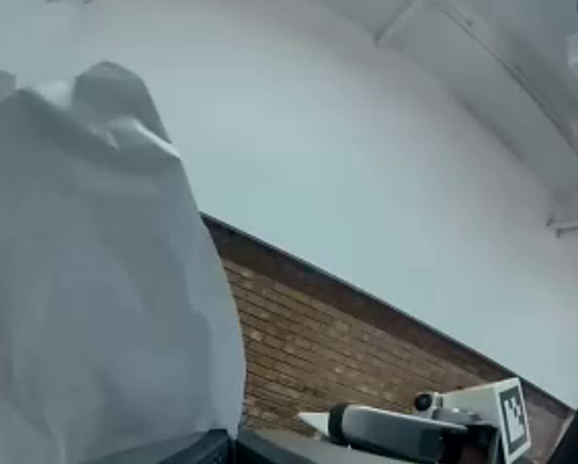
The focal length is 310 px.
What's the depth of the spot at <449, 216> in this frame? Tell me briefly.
The spot at <449, 216> sits 196 cm from the camera.
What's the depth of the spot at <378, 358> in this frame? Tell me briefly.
The spot at <378, 358> sits 179 cm from the camera.
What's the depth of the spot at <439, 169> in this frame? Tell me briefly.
The spot at <439, 169> sits 198 cm from the camera.
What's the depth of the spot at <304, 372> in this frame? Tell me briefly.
The spot at <304, 372> sits 161 cm from the camera.
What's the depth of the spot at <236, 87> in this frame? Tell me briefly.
The spot at <236, 87> sits 155 cm from the camera.
